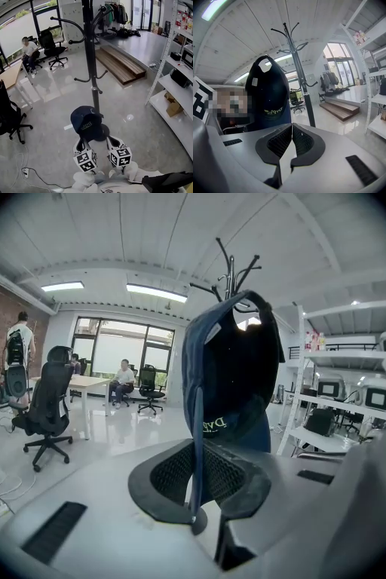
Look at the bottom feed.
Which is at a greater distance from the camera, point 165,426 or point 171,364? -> point 171,364
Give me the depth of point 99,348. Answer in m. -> 2.94
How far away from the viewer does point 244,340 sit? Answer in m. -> 0.14
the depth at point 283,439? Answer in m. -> 0.88
